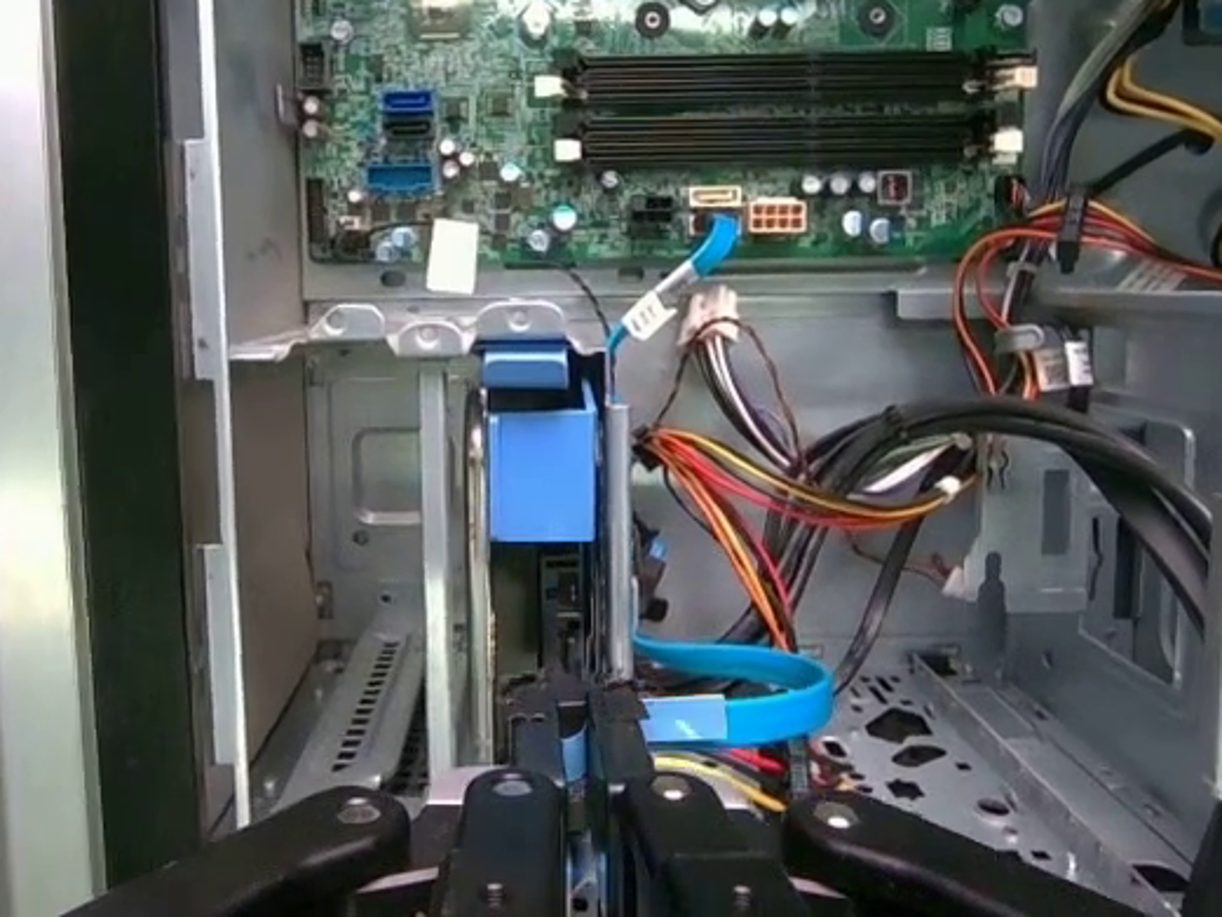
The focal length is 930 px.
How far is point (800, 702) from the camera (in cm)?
17.2
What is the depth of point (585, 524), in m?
0.19
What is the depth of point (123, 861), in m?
0.18
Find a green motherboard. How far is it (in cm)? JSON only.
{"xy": [608, 19], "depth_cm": 31.6}
